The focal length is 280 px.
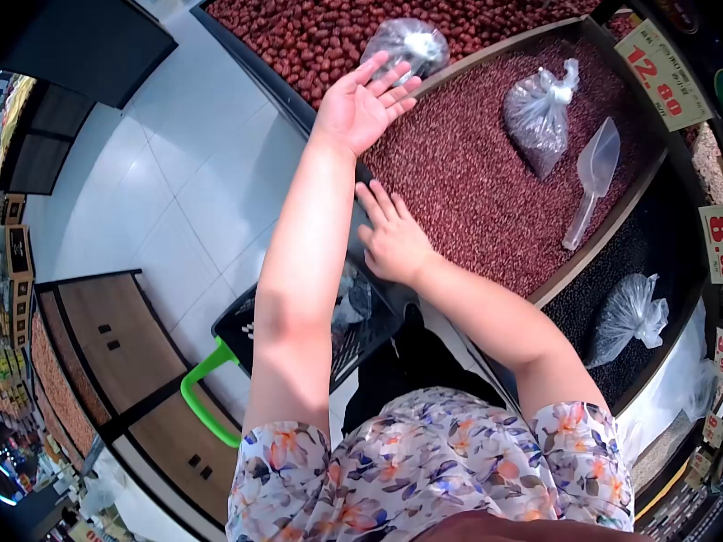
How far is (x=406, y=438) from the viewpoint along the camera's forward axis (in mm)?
258

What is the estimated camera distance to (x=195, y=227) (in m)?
1.436

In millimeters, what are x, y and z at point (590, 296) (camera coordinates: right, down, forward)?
(426, 43, 386)

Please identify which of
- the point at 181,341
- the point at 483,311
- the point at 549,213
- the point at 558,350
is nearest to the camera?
the point at 558,350

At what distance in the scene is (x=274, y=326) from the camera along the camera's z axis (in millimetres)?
265

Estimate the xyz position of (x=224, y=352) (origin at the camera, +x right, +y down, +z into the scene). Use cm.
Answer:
(-38.5, 22.6, 68.8)

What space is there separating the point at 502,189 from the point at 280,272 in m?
0.373

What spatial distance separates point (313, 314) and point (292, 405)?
0.098 meters

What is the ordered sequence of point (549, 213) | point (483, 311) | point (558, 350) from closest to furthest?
point (558, 350) → point (483, 311) → point (549, 213)

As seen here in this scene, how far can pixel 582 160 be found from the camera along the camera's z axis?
1.186 feet

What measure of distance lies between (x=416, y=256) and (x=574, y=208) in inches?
13.31

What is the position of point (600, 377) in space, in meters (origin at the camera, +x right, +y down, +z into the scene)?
(0.507, 0.220, 0.391)

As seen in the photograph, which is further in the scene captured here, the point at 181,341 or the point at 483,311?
the point at 181,341

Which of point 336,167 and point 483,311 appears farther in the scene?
point 483,311

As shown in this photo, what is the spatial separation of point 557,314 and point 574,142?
13.38 inches

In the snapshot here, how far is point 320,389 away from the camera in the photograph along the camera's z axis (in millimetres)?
264

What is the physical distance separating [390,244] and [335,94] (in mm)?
215

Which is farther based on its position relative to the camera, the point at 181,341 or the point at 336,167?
the point at 181,341

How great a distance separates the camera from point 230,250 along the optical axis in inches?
54.20

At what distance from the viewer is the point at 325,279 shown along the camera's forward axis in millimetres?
294

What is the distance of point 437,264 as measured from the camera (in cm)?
37.8

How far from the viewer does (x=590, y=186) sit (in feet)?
1.160

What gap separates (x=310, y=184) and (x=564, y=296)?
0.452 meters
